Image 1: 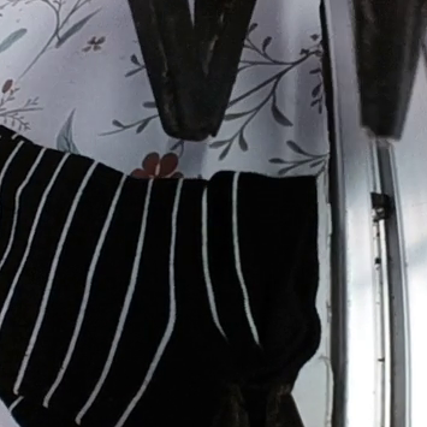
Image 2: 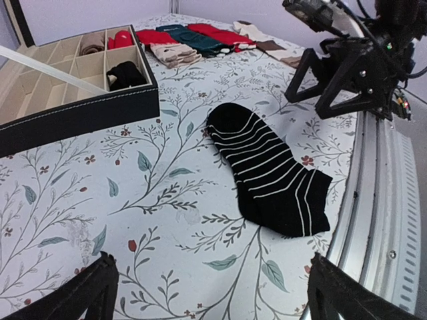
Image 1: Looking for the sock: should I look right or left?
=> left
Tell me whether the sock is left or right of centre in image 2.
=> right
